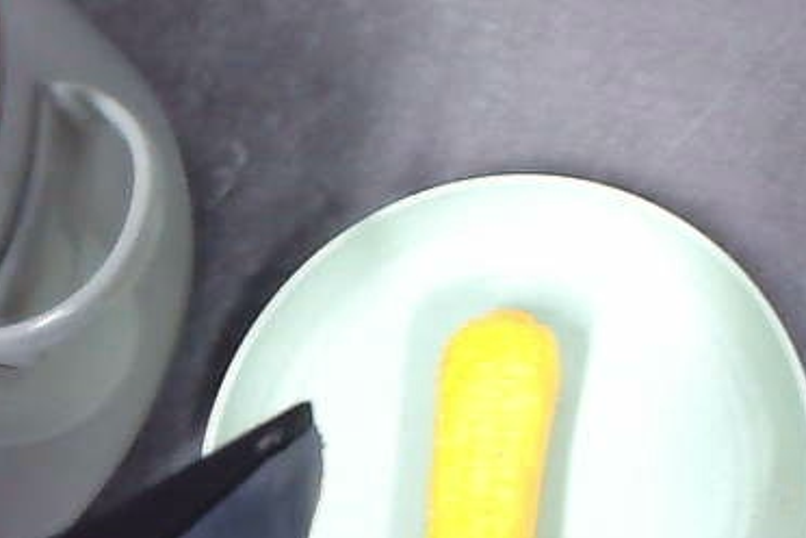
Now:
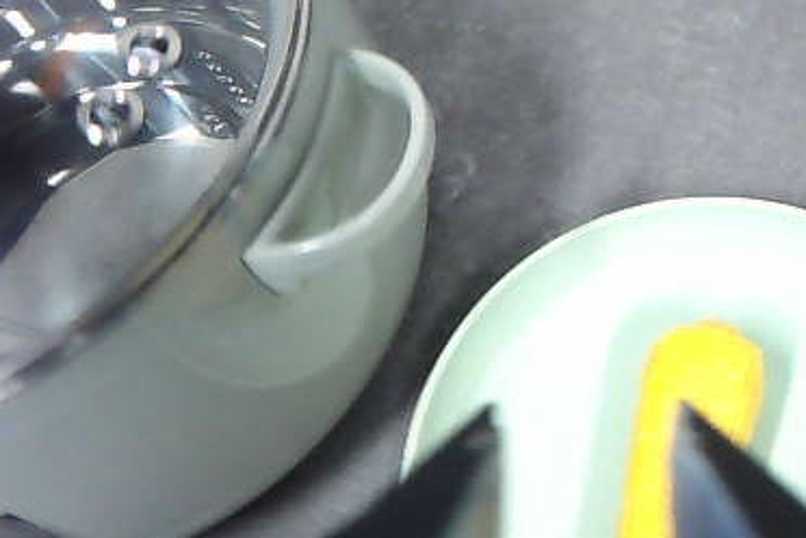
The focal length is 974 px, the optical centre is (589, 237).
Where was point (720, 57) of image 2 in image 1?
[496, 12]
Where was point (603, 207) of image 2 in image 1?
[387, 190]
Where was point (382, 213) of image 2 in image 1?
[112, 276]
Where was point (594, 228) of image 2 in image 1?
[378, 221]
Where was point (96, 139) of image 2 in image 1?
out of view
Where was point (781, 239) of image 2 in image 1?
[567, 212]
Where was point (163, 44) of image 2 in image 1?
out of view
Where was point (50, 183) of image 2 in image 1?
out of view
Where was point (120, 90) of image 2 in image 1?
out of view
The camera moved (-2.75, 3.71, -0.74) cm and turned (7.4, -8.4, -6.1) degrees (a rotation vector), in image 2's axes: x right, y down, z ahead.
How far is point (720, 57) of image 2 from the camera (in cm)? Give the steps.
Match in image 1: (496, 12)
Lens distortion: small
Corrected for the turn = (496, 12) rotated by (-7.4, 8.4, 6.1) degrees = (657, 141)
Parallax in y = 141 - 57 = 84 px
Pixels from centre = 141 - 237 = -96 px
Depth = (focal length · move down - pixels from centre · move ahead) / parallax = (974 · 3.71 - (-96) · (-0.74)) / 84 = (3613.54 - 71.04) / 84 = 3542.5 / 84 = 42.2 cm
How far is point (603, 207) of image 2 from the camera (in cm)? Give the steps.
Match in image 1: (387, 190)
Lens distortion: small
Corrected for the turn = (387, 190) rotated by (-7.4, 8.4, 6.1) degrees = (532, 302)
Parallax in y = 302 - 207 = 95 px
Pixels from centre = 302 - 237 = 65 px
Depth = (focal length · move down - pixels from centre · move ahead) / parallax = (974 · 3.71 - 65 · (-0.74)) / 95 = (3613.54 - (-48.1)) / 95 = 3661.64 / 95 = 38.5 cm
